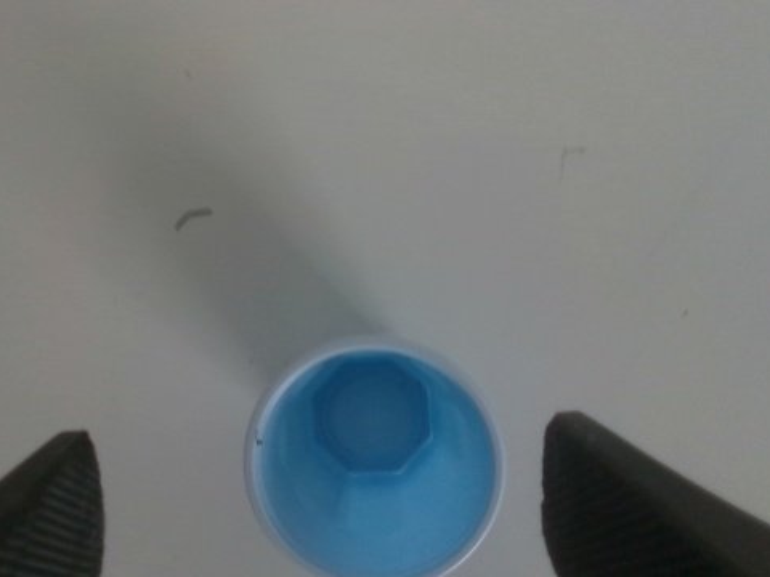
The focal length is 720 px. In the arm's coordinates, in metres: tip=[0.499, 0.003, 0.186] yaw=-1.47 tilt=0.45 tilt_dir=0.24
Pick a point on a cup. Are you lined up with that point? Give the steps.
Cup: pixel (374, 459)
Spot straight below the gripper: (351, 389)
Error right in the picture ≈ 0.007 m
Error up in the picture ≈ -0.026 m
Picture right, in the arm's axes = (cos(yaw), sin(yaw)) = (cos(-1.47), sin(-1.47)) = (0.101, -0.995)
Picture up, in the arm's axes = (-sin(yaw), cos(yaw)) = (0.995, 0.101)
Move = error right · picture right + error up · picture up = 0.007 · (0.101, -0.995) + (-0.026) · (0.995, 0.101) = (-0.025, -0.010) m
New position = tip + move = (0.499, 0.003) + (-0.025, -0.010) = (0.474, -0.007) m
Distance to move = √((-0.025)² + (-0.010)²) = 0.027 m
Lined up (within 0.02 m)? 0.027 ≥ 0.02, so no
